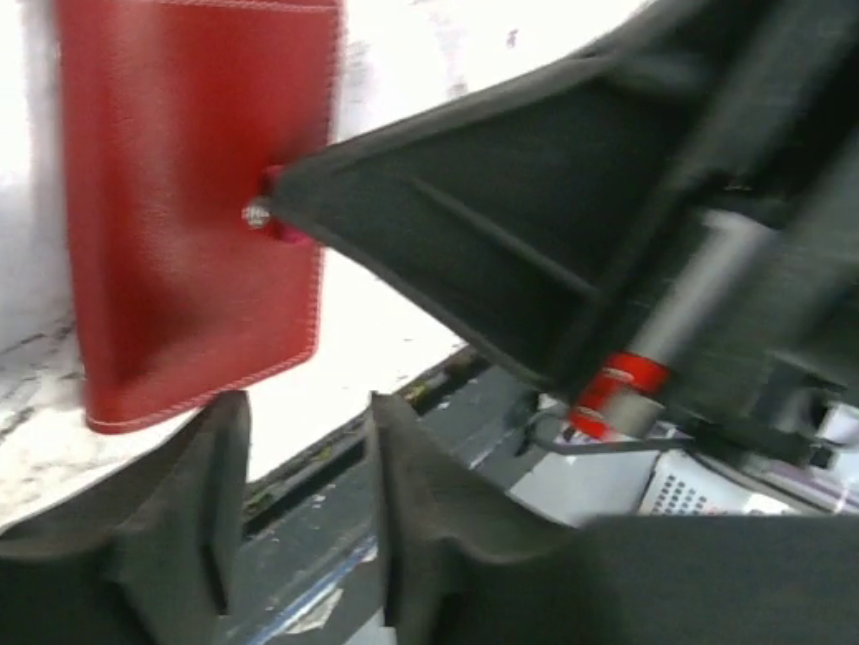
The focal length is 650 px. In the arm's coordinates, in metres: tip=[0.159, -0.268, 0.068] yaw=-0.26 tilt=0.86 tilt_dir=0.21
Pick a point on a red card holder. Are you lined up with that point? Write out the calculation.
Red card holder: at (197, 85)
Where the gripper would land, going straight down: (200, 342)
Error right in the picture ≈ 0.004 m
Error up in the picture ≈ 0.066 m
Picture right, in the arm's axes = (cos(yaw), sin(yaw)) = (cos(-0.26), sin(-0.26)) = (0.966, -0.257)
Picture up, in the arm's axes = (-sin(yaw), cos(yaw)) = (0.257, 0.966)
Move = error right · picture right + error up · picture up = 0.004 · (0.966, -0.257) + 0.066 · (0.257, 0.966) = (0.021, 0.063) m
Target = tip + move = (0.159, -0.268) + (0.021, 0.063) = (0.180, -0.205) m
Distance to move = √(0.021² + 0.063²) = 0.066 m
Lined up (within 0.02 m)? 0.066 ≥ 0.02, so no
